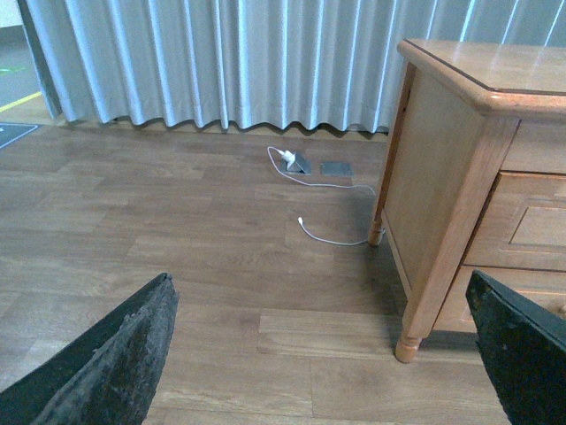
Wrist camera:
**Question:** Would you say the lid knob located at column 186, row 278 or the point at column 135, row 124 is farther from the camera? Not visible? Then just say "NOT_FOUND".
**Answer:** NOT_FOUND

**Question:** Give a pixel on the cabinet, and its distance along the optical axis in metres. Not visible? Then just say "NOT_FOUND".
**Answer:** column 442, row 159, 0.513 m

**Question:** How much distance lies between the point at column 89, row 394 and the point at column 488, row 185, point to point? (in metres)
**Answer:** 0.481

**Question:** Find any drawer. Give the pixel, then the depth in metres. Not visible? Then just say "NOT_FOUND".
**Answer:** column 535, row 226, 0.472 m

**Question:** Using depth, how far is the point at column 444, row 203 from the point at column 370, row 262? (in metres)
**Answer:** 0.474

